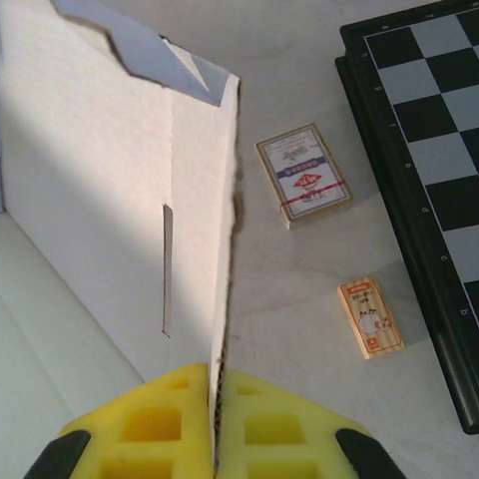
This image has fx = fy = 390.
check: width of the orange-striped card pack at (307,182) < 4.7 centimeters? no
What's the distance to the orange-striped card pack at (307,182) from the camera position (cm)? 34.6 centimeters
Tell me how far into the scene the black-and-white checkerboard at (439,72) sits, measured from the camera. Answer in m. 0.334 meters
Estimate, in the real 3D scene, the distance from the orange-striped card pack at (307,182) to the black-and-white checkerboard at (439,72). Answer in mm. 145 millimeters
